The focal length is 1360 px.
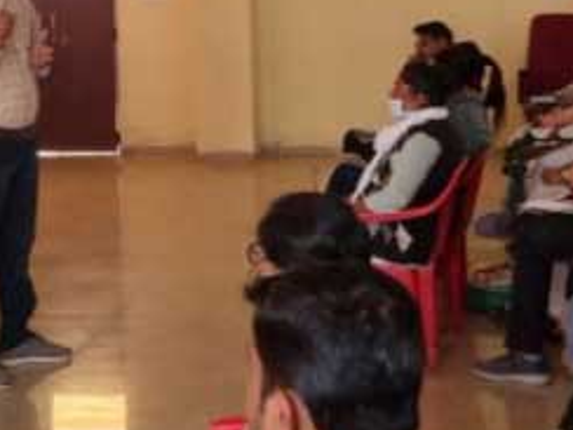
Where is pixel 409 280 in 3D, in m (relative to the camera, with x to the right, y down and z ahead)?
(0.38, 0.20, 4.17)

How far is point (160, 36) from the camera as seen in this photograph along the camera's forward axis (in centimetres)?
913

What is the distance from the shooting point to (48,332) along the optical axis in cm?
485

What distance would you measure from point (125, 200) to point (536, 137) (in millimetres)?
2557

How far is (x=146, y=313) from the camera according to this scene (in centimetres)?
506

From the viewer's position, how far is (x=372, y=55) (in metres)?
8.86

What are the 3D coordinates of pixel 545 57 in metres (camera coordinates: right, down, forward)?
(1.57, -0.95, 8.16)

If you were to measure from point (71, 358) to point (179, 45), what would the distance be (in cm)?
496

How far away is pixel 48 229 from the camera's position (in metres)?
6.70

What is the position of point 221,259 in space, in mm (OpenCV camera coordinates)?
(-282, 192, 5961)

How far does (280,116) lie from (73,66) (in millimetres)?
1446

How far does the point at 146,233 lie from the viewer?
6534 mm

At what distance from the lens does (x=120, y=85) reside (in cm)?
920

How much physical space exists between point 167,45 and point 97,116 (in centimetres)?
68

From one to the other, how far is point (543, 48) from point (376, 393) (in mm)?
6838

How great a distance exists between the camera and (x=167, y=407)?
13.2 ft

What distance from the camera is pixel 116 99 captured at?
30.2 feet

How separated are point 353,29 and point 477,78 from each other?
3037 mm
